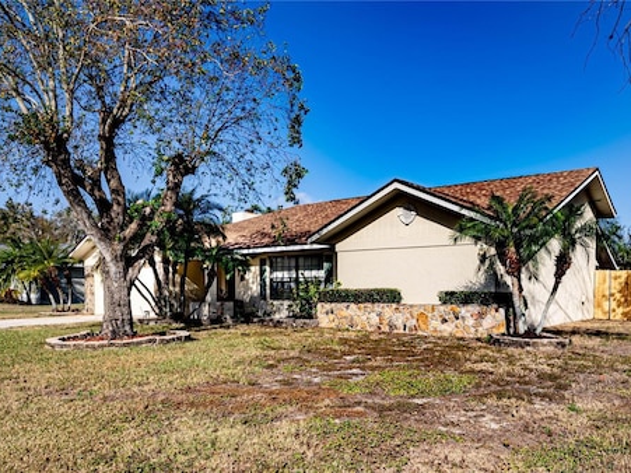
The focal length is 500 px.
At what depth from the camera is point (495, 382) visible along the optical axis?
7.76 m

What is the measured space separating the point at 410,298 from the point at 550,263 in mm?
4581

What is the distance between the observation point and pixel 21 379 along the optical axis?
8604mm

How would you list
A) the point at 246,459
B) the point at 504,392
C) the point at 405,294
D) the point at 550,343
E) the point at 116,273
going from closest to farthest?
the point at 246,459, the point at 504,392, the point at 550,343, the point at 116,273, the point at 405,294

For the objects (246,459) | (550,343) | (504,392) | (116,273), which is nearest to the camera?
(246,459)

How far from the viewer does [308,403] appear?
6.61 m

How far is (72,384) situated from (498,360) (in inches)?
301

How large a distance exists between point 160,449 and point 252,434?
0.92 meters

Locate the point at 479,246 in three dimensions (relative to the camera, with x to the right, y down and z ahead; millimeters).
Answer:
(4796, 309, 14467)

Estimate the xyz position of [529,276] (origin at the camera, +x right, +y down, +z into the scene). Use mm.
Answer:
(6373, 1188, 14638)

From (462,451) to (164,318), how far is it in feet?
55.4

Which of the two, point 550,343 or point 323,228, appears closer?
point 550,343

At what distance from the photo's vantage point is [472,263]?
1461 cm

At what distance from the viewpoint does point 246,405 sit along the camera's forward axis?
6.58 metres

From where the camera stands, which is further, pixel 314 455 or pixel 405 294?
pixel 405 294

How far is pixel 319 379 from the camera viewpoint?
822 centimetres

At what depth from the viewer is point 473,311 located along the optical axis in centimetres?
1344

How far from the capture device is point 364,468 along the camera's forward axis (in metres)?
4.38

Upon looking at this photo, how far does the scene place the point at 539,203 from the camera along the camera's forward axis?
1183cm

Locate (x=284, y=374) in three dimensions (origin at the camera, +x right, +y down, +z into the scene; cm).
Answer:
(-52, 238, 872)

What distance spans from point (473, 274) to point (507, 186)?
424cm

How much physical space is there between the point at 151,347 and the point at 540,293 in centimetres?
1128

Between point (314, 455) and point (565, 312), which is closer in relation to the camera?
point (314, 455)
